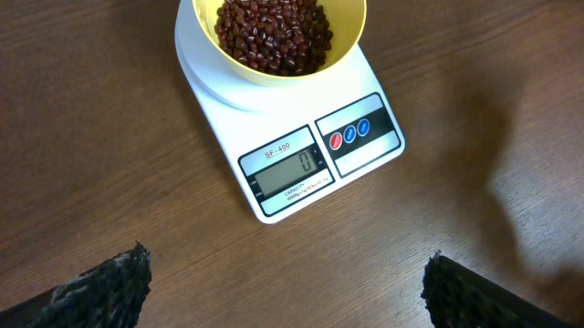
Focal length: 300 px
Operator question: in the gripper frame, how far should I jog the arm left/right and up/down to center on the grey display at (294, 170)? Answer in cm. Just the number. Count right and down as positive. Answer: (0.2, 4.4)
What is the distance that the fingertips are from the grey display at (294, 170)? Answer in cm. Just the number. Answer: 15.9
